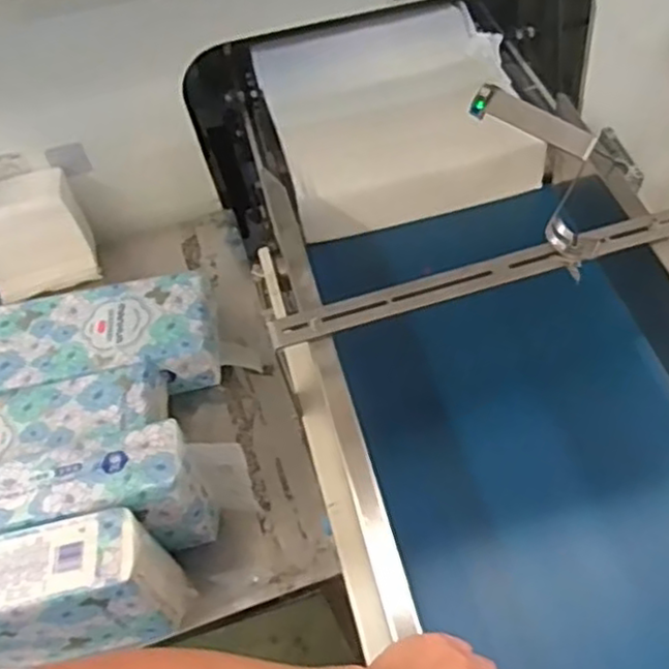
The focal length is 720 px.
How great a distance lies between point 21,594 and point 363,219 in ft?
2.187

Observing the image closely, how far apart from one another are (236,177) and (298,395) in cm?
86.5

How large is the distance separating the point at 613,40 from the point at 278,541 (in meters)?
1.052

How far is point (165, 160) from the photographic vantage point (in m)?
1.252

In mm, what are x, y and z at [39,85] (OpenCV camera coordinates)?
(-414, -357, 1101)

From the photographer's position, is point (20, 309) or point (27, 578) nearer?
point (27, 578)

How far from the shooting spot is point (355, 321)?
0.833 m

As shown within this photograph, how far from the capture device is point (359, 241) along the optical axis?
1124mm

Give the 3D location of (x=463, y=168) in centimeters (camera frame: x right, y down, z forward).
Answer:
(20.3, -25.5, 108.9)

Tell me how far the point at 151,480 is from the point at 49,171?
25.57 inches

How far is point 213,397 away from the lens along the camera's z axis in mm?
1097

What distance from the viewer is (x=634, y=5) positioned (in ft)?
4.049

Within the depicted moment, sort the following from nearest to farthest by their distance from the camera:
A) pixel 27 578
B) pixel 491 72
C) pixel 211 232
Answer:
pixel 27 578 < pixel 491 72 < pixel 211 232

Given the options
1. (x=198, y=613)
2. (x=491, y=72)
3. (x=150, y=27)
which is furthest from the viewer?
(x=491, y=72)

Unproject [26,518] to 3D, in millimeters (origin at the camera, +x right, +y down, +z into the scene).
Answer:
(-327, 200, 815)

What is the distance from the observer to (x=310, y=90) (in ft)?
3.836

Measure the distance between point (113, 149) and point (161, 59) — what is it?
19.5cm

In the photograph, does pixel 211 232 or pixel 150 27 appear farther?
pixel 211 232

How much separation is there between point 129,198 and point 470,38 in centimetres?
65.9

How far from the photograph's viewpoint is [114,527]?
788 millimetres

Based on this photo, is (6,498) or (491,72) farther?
(491,72)

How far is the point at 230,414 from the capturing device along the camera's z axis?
3.422 feet

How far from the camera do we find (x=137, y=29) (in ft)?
3.441
